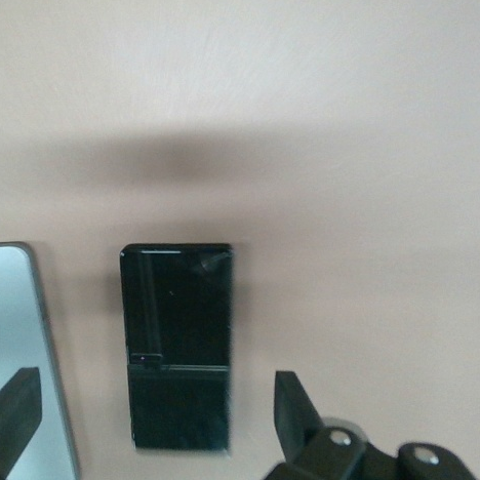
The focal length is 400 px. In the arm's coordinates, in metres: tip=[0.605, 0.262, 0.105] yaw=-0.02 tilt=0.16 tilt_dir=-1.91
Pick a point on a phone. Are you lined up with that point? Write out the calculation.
Phone: at (175, 284)
Going straight down, the gripper lands at: (177, 288)
Gap right in the image ~ -0.001 m
Gap up in the image ~ 0.003 m
Image right, in the arm's axes = (cos(yaw), sin(yaw)) = (cos(-0.02), sin(-0.02)) = (1.000, -0.020)
Image up, in the arm's axes = (-sin(yaw), cos(yaw)) = (0.020, 1.000)
Move = gap right * image right + gap up * image up = -0.001 * (1.000, -0.020) + 0.003 * (0.020, 1.000) = (-0.001, 0.003) m
Goal = tip + move = (0.605, 0.262) + (-0.001, 0.003) = (0.604, 0.265) m
Distance to move = sqrt((-0.001)**2 + 0.003**2) = 0.003 m
Lined up (within 0.02 m)? 0.003 < 0.02, so yes
